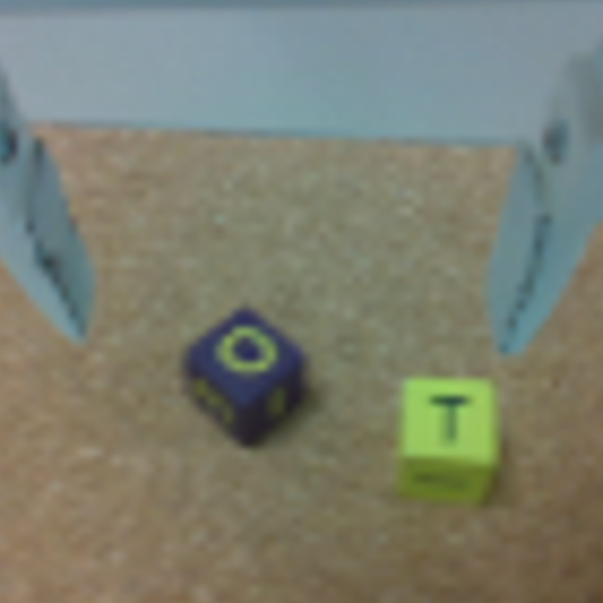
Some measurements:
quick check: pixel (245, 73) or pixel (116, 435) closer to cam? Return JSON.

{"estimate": "pixel (116, 435)"}

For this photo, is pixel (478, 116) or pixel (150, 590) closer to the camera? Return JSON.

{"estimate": "pixel (150, 590)"}

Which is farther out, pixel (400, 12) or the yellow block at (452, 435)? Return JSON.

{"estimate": "pixel (400, 12)"}

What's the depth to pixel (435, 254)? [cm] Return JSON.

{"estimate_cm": 42.7}

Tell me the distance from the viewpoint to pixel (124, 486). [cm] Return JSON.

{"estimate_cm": 35.2}

